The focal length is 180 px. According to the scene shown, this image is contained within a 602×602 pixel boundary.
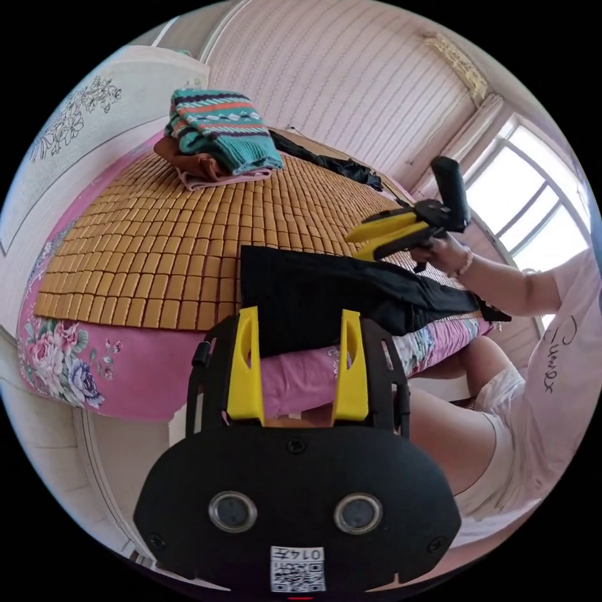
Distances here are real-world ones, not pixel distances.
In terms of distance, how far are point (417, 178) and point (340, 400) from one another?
3.010 metres

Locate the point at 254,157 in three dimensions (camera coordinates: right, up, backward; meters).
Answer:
(-0.120, 0.366, -0.331)

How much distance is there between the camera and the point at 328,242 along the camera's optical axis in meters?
0.386

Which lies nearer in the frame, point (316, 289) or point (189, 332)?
point (189, 332)

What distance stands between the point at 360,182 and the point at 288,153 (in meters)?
0.457

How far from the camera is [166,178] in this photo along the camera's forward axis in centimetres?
31.2

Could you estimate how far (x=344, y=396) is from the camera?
66 millimetres

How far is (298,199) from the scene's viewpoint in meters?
0.455

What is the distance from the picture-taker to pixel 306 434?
49 mm

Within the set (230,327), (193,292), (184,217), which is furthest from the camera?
(184,217)

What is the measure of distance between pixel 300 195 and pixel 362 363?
0.531m

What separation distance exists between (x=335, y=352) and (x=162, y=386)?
240mm

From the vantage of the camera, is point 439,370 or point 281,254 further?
point 439,370

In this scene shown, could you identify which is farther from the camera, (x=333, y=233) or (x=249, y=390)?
(x=333, y=233)

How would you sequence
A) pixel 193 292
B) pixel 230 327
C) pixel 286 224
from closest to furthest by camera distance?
pixel 230 327 → pixel 193 292 → pixel 286 224

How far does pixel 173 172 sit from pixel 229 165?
0.710 ft

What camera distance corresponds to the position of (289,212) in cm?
40.1

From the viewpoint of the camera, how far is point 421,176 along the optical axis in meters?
1.753

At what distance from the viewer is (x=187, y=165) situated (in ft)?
0.867

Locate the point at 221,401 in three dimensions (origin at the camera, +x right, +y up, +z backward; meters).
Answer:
(-0.034, -0.039, -0.062)

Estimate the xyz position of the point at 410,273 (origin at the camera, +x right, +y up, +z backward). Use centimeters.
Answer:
(29.9, 9.4, -43.3)

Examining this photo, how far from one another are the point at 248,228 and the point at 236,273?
115mm

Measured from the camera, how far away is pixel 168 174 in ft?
1.053
